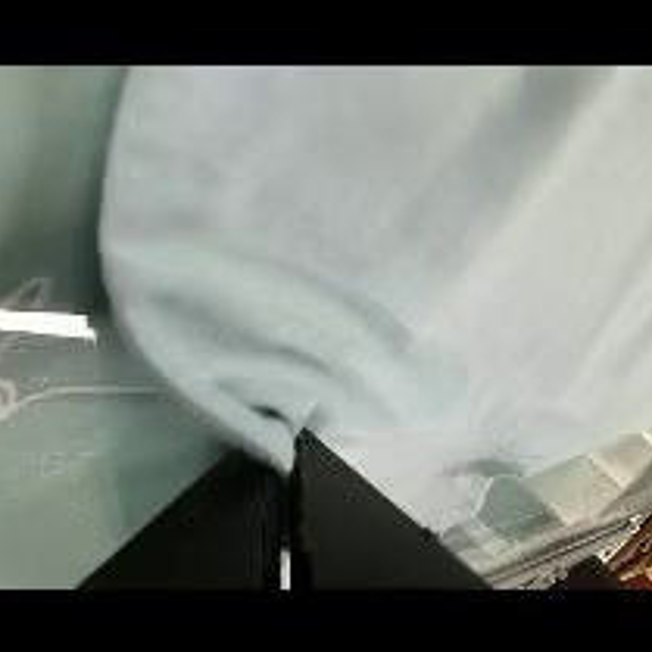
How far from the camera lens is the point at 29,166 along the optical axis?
115 millimetres

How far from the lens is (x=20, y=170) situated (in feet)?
0.375

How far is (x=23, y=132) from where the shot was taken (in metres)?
0.111

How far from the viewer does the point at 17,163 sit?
0.372ft

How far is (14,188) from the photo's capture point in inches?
4.55

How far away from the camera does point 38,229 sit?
12.3 cm
